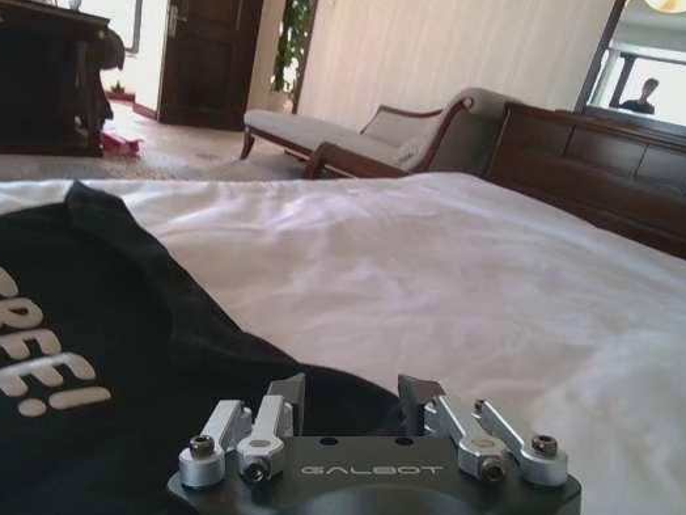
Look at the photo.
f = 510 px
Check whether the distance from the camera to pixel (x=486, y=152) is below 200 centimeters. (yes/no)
No
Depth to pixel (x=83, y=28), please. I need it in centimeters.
Approximately 283 centimeters
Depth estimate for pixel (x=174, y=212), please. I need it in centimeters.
Approximately 67 centimeters
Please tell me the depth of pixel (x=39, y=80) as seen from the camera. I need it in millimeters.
Approximately 2957 millimeters
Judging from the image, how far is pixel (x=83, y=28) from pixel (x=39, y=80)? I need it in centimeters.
Approximately 42 centimeters
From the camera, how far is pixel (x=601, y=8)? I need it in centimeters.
Approximately 296 centimeters
